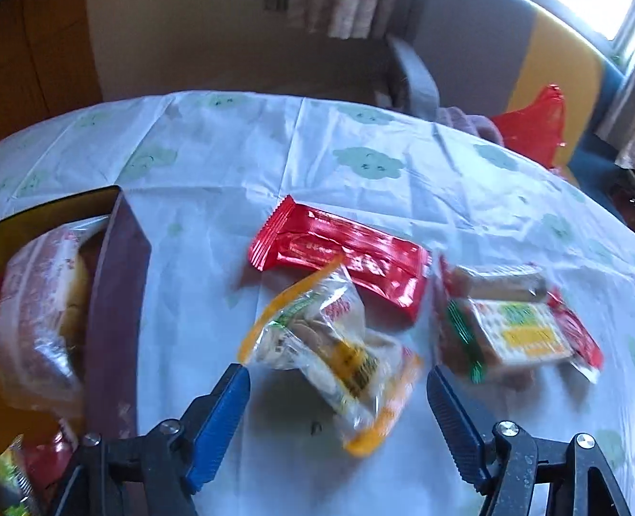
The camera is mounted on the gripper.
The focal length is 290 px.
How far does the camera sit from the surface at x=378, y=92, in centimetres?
approximately 85.0 centimetres
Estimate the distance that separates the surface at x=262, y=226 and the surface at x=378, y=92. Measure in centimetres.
approximately 87.8 centimetres
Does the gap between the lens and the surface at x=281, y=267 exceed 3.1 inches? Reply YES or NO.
YES
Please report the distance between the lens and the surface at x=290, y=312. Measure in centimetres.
approximately 13.5 centimetres
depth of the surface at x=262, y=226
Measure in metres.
approximately 0.191 metres
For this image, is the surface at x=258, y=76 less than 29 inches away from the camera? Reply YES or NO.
NO
